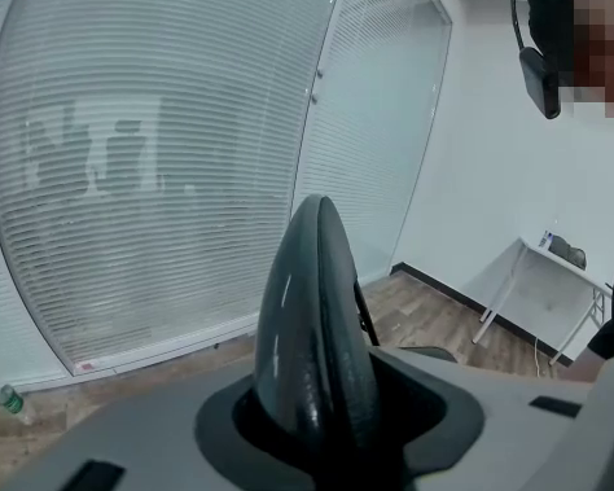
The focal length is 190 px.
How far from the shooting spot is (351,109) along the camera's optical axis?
0.855 meters

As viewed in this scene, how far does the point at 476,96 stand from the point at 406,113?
78.2 centimetres

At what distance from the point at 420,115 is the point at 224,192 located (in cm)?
144.4

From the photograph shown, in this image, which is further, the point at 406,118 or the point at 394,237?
the point at 394,237

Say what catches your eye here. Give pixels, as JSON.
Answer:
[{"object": "blind-covered glass wall", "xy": [144, 157]}]

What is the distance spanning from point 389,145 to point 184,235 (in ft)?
4.003

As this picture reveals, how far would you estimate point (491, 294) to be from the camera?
122.9cm

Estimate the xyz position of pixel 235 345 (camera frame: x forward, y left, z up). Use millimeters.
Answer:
(884, 363, -481)

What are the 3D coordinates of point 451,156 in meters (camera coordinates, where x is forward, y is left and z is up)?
(1.323, -1.207, 0.796)

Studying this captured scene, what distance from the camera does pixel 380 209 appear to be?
4.344 ft

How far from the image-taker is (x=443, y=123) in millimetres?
1300

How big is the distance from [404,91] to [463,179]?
0.880 m

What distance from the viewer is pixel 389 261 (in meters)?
1.715

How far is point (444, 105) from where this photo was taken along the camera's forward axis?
1241 millimetres

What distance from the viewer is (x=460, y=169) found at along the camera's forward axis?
1288 millimetres

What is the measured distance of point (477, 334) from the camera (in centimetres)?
101.8

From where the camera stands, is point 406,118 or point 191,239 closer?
point 191,239

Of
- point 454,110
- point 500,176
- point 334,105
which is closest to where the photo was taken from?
point 334,105
